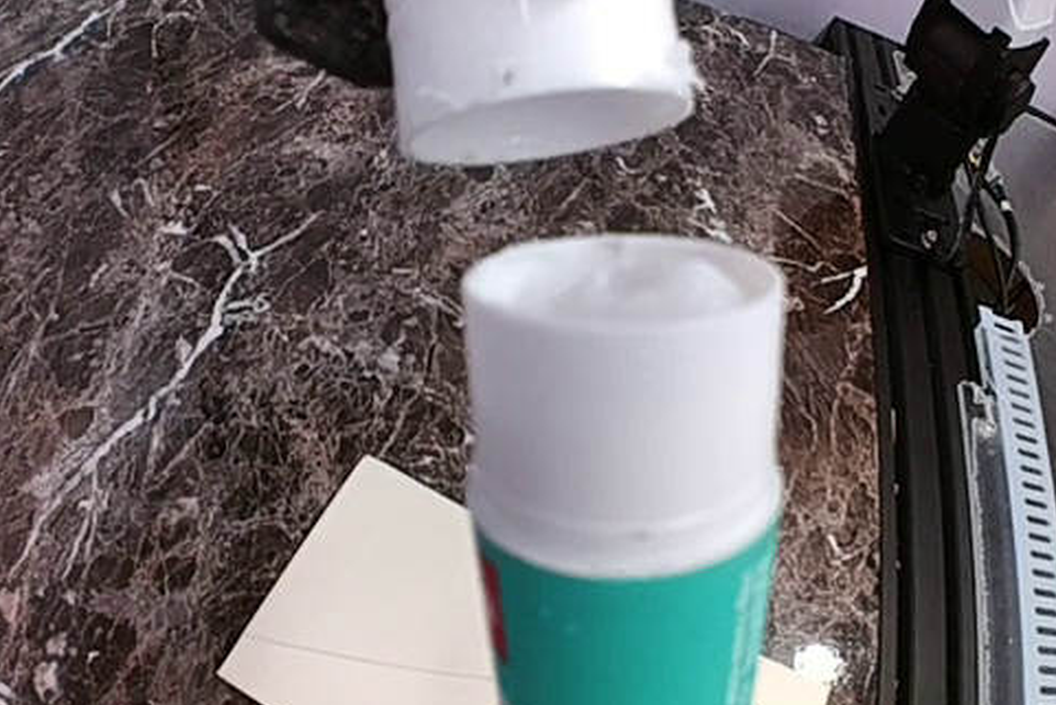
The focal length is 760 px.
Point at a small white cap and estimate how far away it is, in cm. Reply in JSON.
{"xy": [622, 352], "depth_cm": 4.1}
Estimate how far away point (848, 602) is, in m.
0.316
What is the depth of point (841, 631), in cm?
30.7
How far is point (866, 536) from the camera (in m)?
0.339
